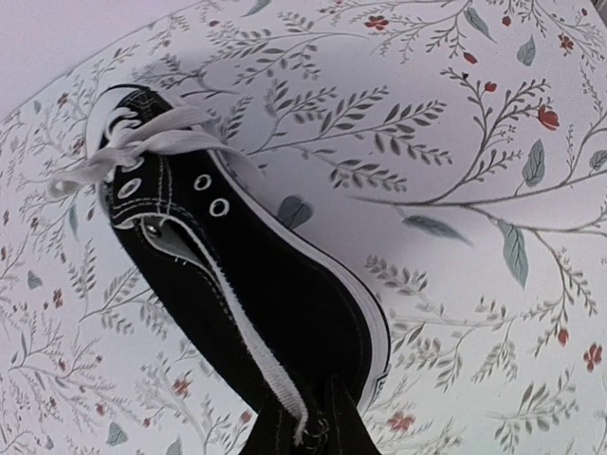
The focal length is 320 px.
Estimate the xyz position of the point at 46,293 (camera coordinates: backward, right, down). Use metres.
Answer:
(-0.221, -0.231, 0.061)

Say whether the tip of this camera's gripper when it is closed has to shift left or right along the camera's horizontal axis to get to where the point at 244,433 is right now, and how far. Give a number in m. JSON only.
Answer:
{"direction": "left", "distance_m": 0.039}

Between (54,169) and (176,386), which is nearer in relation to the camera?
(176,386)

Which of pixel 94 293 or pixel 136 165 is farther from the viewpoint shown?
pixel 94 293

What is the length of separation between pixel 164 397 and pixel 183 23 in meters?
0.288

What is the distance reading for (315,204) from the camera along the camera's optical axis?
0.178 metres

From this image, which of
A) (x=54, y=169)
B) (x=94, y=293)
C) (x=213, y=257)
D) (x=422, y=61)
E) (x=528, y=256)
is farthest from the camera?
(x=54, y=169)

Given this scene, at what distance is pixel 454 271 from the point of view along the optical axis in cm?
15.8

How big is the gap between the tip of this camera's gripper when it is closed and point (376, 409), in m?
0.090

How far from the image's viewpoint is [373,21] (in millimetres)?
184

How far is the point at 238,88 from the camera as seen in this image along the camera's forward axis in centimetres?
19.8

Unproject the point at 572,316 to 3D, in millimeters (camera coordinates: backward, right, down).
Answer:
(-138, 155, 53)

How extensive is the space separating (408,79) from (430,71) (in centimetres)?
1.6

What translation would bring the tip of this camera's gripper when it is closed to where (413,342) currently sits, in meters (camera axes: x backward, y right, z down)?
(-0.065, 0.057, 0.010)

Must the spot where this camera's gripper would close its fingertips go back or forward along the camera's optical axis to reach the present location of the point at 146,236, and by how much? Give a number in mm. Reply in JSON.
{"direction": "forward", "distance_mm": 32}

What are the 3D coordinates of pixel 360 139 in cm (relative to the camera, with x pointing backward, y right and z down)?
(-17.7, 3.2, -4.8)

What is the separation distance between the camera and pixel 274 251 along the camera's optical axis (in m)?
0.129

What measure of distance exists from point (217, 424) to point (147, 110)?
0.631ft

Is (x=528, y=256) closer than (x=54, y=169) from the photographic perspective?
Yes

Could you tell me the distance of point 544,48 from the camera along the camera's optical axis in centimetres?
15.6

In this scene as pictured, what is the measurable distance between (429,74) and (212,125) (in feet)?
0.461

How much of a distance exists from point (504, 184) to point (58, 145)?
357 millimetres

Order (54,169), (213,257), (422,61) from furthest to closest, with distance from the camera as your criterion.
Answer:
(54,169) → (422,61) → (213,257)

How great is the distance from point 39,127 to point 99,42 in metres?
0.112

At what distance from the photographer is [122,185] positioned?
131 mm

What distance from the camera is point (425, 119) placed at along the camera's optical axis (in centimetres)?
17.0

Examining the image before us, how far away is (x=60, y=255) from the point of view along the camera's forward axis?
0.220 metres
